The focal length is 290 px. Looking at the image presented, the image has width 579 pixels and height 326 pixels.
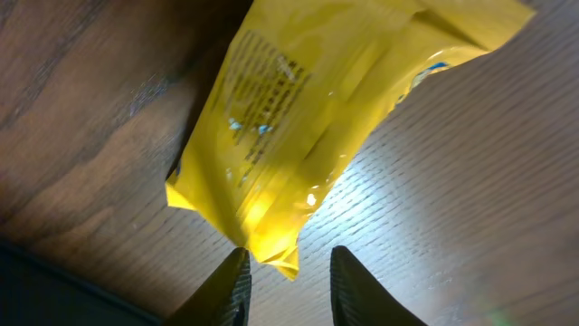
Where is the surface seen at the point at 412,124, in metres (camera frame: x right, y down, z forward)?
(0.052, -0.015, 0.120)

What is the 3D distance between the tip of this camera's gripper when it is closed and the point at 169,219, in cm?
6.7

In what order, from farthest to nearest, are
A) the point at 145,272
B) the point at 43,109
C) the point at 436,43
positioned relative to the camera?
the point at 145,272 → the point at 43,109 → the point at 436,43

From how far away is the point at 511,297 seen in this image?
193mm

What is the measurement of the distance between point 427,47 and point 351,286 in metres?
0.059

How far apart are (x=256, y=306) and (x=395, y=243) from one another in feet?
0.291

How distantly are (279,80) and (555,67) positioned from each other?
11.2 cm

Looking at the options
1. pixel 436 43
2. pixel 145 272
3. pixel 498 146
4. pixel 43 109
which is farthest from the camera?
pixel 145 272

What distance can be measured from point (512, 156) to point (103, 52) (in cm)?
17.1

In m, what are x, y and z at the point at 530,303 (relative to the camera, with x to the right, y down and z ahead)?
(0.167, 0.097, 0.199)

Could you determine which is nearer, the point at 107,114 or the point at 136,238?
the point at 107,114

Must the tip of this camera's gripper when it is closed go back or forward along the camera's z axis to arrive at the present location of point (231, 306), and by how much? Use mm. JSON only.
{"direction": "back", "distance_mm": 20}

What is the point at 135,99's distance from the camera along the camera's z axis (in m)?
0.104

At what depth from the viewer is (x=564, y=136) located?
0.130 meters

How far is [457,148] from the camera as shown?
128mm

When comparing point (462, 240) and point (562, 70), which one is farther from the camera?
point (462, 240)

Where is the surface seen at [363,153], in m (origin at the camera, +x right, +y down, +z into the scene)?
(0.033, -0.003, 0.125)

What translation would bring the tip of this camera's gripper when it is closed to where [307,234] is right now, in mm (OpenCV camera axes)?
(10, 2, 52)

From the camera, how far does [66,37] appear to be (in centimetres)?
9.2

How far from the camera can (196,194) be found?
0.363 ft

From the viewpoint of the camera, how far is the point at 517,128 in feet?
0.411

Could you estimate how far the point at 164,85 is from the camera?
0.103 meters

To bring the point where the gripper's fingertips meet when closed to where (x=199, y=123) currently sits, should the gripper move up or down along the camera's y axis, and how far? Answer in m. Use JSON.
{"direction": "up", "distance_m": 0.048}

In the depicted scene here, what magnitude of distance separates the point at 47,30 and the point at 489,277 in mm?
246

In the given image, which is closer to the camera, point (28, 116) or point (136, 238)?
point (28, 116)

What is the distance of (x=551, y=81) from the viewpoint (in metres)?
0.115

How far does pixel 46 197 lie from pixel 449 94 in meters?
0.170
